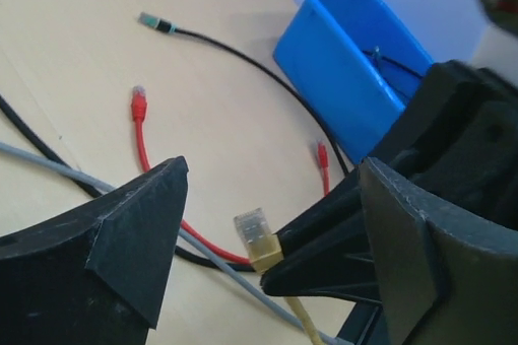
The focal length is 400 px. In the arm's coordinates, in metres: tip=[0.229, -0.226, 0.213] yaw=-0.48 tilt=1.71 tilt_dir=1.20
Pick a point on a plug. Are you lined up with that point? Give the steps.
Plug: pixel (253, 235)
Spot straight below the gripper: (89, 336)
Gap right in the image ~ 0.013 m
Gap up in the image ~ -0.009 m, after correcting for the viewing angle (in raw pixels, the point is above the landing spot)
Image right, in the arm's axes = (cos(yaw), sin(yaw)) = (cos(-0.48), sin(-0.48)) = (0.887, -0.462)
Image up, in the arm's axes = (-sin(yaw), cos(yaw)) = (0.462, 0.887)
Move = gap right * image right + gap up * image up = 0.013 * (0.887, -0.462) + (-0.009) * (0.462, 0.887) = (0.007, -0.014) m
New position = tip + move = (0.229, -0.226) + (0.007, -0.014) = (0.236, -0.240) m
Length of the move = sqrt(0.007**2 + (-0.014)**2) = 0.016 m
Lined up (within 0.02 m)? 0.016 < 0.02, so yes
